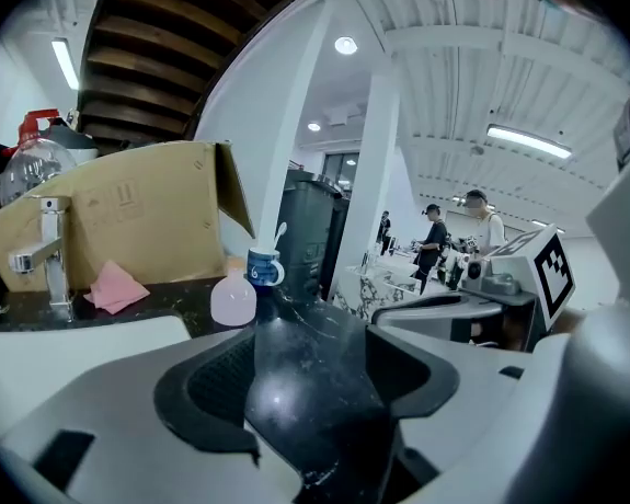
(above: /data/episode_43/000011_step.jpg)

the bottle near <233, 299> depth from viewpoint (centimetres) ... 24
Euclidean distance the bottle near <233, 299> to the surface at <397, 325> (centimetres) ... 23
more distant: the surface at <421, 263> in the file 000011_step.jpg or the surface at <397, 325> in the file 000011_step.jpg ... surface at <421, 263> in the file 000011_step.jpg
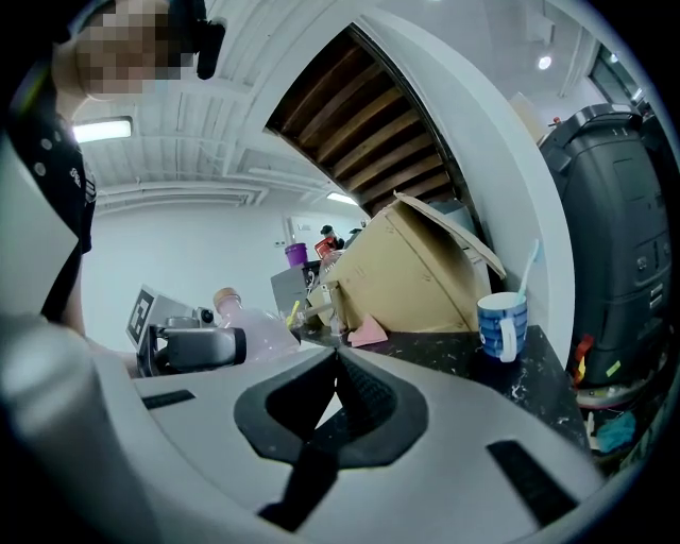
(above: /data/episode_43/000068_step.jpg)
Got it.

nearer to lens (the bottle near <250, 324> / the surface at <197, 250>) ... bottle near <250, 324>
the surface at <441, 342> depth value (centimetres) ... 28
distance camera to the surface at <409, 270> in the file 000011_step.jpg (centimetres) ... 151
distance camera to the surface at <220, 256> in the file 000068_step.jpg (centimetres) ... 205
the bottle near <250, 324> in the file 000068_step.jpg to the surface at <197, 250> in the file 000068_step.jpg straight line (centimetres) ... 264
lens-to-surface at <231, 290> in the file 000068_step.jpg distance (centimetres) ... 16
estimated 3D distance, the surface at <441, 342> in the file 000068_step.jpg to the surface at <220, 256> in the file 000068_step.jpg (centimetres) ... 267
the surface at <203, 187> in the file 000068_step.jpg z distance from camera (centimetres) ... 169
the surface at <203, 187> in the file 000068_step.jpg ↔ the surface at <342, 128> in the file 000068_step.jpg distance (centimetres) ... 198
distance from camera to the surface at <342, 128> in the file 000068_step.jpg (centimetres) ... 140
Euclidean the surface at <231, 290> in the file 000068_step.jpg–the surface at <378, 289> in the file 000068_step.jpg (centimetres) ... 32
